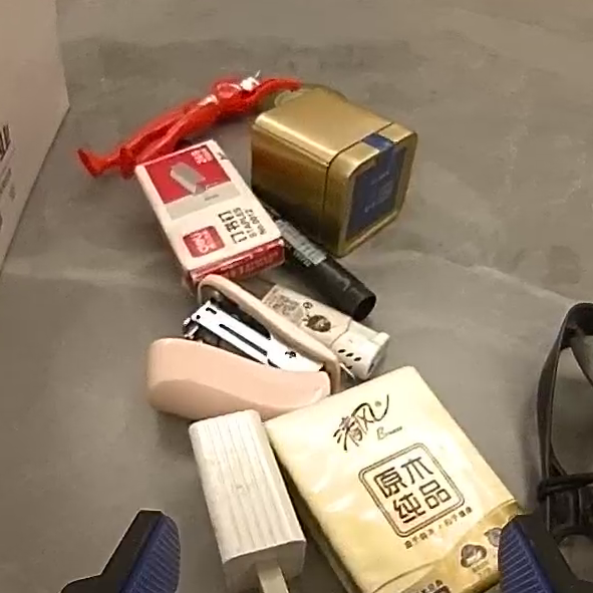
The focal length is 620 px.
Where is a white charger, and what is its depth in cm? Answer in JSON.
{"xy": [247, 501], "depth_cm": 15.5}
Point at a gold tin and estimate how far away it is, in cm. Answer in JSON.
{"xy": [337, 180], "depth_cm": 23.2}
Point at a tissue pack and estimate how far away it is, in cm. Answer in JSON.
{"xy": [392, 501], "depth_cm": 16.4}
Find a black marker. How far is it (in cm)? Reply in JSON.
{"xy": [332, 270], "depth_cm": 23.8}
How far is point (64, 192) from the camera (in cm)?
27.1
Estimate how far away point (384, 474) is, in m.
0.169
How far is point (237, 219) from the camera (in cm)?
23.1
